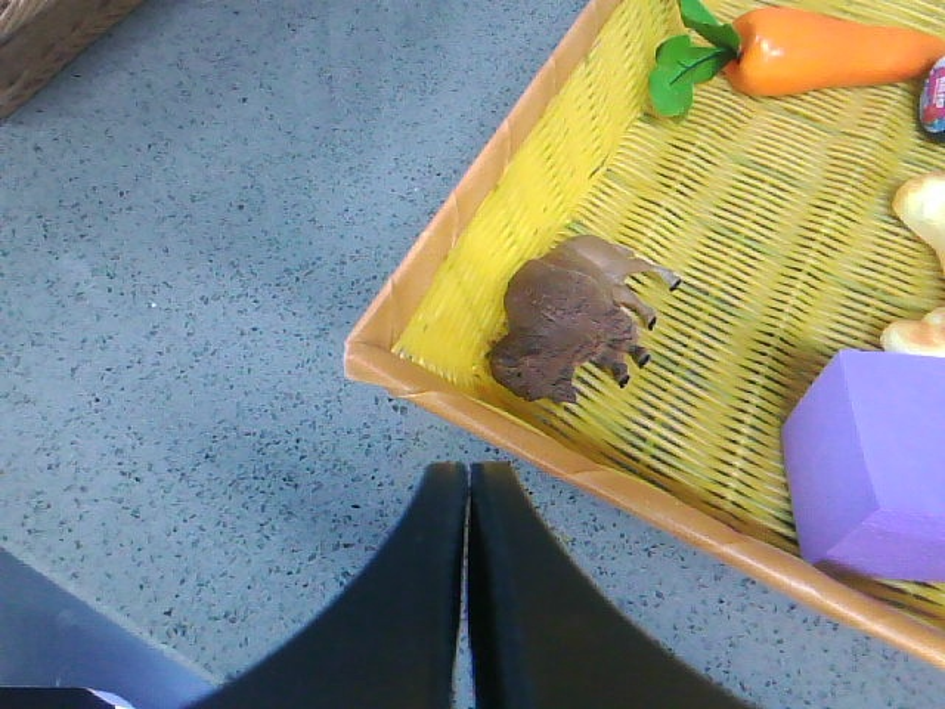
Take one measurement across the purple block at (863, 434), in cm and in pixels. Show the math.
Actual size ≈ 8.0 cm
Endpoints: (863, 352), (863, 575)
Size in pixels = 575 − 352 = 223 px
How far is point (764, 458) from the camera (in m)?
0.290
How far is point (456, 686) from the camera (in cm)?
8.4
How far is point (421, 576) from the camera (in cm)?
8.1
